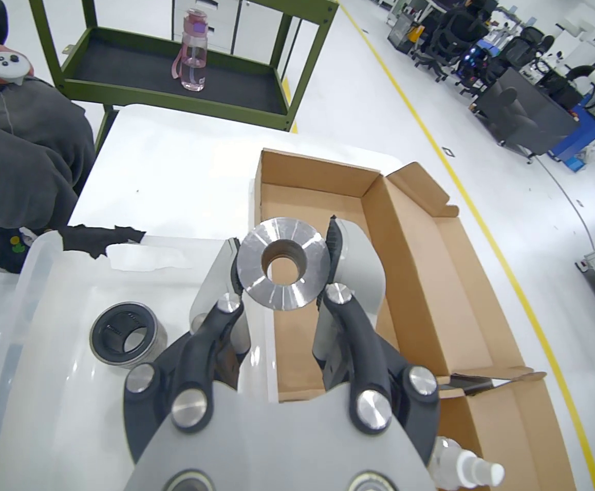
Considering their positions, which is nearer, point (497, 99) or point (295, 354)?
point (295, 354)

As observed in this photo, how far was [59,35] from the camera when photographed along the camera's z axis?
1.345m

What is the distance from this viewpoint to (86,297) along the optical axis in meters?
0.261

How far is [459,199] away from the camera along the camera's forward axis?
5.856ft

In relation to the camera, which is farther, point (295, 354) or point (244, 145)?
point (244, 145)

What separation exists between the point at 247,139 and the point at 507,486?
625mm

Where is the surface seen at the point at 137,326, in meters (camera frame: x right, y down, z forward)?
(-0.155, 0.078, 0.232)

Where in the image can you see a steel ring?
[275,294]

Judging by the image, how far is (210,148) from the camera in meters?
0.426

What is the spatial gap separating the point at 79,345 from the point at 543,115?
3.943 m

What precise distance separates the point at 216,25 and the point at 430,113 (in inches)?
86.82

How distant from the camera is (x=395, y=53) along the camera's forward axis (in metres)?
3.224

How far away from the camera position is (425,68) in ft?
11.060

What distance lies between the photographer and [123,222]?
317mm

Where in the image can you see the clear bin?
(3, 348)

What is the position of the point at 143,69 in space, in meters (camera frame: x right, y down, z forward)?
(-0.502, -0.572, 0.744)

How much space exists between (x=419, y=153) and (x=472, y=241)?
82.3 centimetres

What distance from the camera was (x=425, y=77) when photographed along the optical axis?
313.6 cm

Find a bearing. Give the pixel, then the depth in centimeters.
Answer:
(127, 335), 23.0 centimeters

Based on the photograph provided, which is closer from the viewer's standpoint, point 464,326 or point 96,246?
point 96,246
